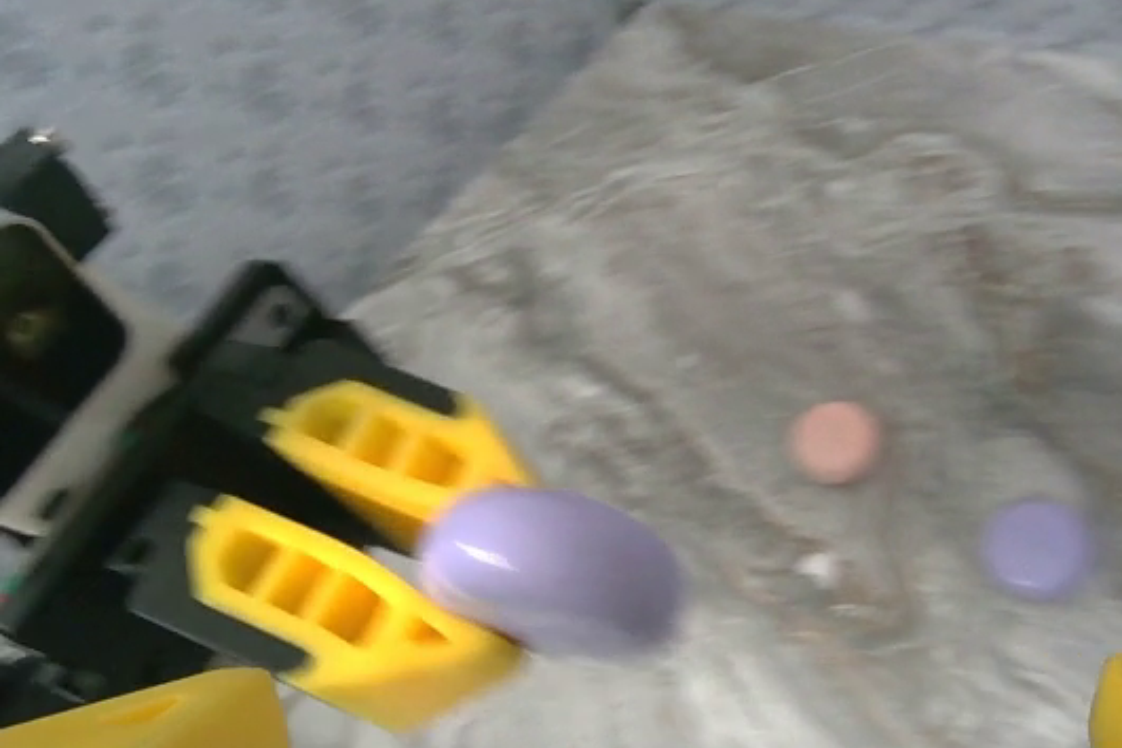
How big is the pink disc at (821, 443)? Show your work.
Actual span ≈ 5.1 cm
Opposite edges: (789, 443), (880, 443)
Apparent span = 880 - 789 = 91 px
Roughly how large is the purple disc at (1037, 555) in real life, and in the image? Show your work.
Actual span ≈ 4.8 cm
Opposite edges: (1037, 499), (1037, 599)
Apparent span = 599 - 499 = 100 px
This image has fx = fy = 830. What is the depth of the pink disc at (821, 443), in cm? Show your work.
Distance = focal length * actual span / apparent span = 830 * 5.1 / 91 = 46.5 cm
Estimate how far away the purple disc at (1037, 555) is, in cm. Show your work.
Distance = focal length * actual span / apparent span = 830 * 4.8 / 100 = 39.8 cm
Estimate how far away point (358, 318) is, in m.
0.749
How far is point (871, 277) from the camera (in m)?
0.542
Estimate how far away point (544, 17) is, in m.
0.872
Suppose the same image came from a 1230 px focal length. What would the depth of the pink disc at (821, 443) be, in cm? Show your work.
Distance = focal length * actual span / apparent span = 1230 * 5.1 / 91 = 68.9 cm
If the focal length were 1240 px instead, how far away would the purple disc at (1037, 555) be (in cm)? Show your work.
Distance = focal length * actual span / apparent span = 1240 * 4.8 / 100 = 59.5 cm
